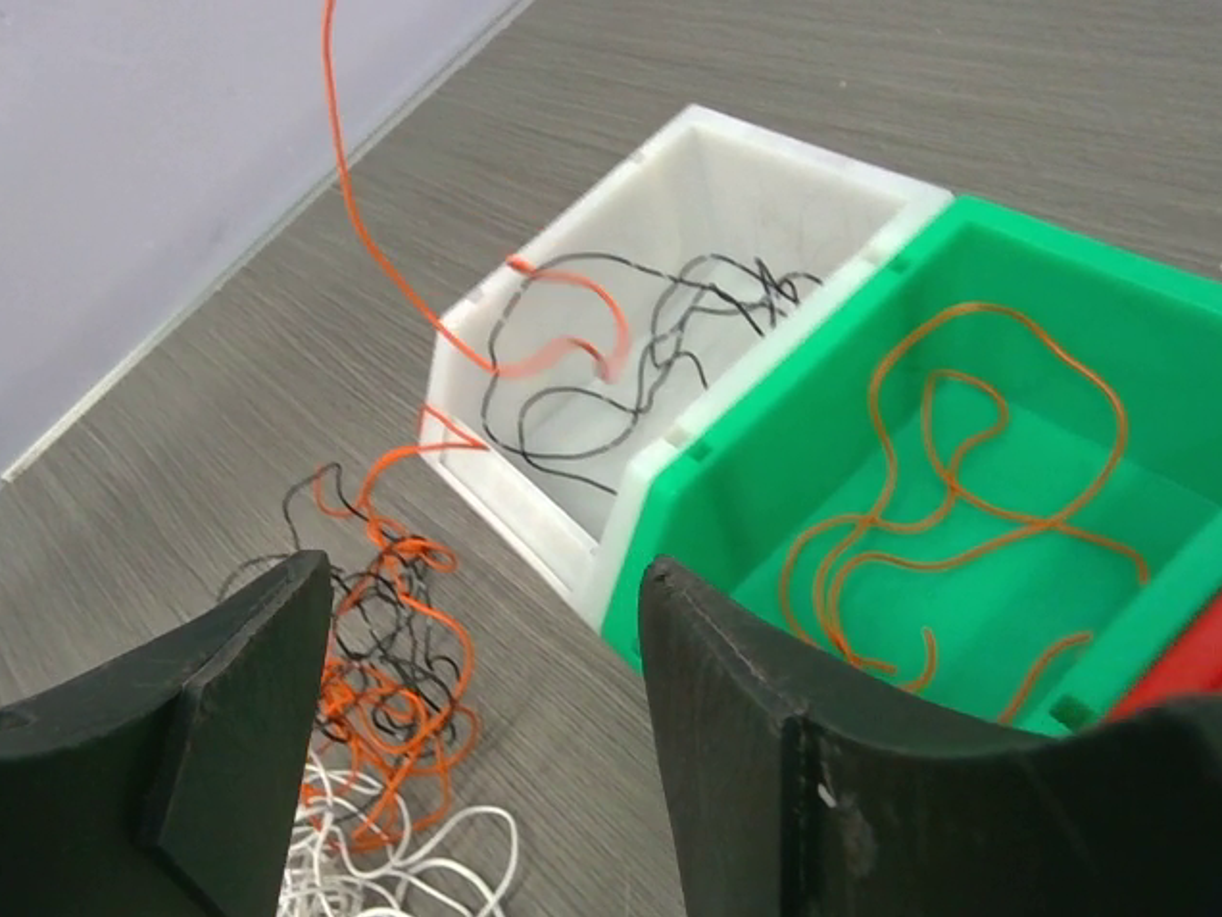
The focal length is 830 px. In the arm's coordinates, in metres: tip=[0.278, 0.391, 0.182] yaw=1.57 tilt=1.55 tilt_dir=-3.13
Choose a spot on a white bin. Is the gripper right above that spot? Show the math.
White bin: pixel (517, 504)
Going straight down, the gripper lands at: (666, 819)
Offset right in the image ≈ -0.033 m
Offset up in the image ≈ 0.105 m
Image right, in the arm's axes = (cos(yaw), sin(yaw)) = (cos(1.57), sin(1.57)) = (0.001, 1.000)
Image up, in the arm's axes = (-sin(yaw), cos(yaw)) = (-1.000, 0.001)
Move = offset right × image right + offset up × image up = -0.033 × (0.001, 1.000) + 0.105 × (-1.000, 0.001) = (-0.105, -0.033) m
Target = tip + move = (0.278, 0.391) + (-0.105, -0.033) = (0.173, 0.358) m
Length of the move = √((-0.105)² + (-0.033)²) = 0.110 m
Lined up (within 0.02 m)? 0.110 ≥ 0.02, so no
